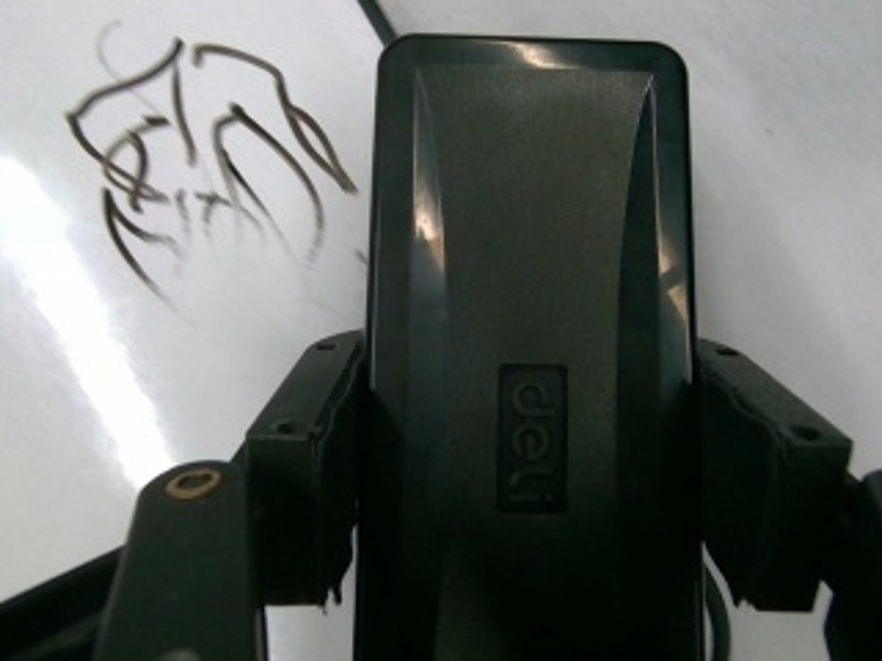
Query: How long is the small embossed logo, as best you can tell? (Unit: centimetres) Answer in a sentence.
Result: It's 1.8 centimetres long.
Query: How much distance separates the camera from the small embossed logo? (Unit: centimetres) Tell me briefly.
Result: Maybe 7.5 centimetres.
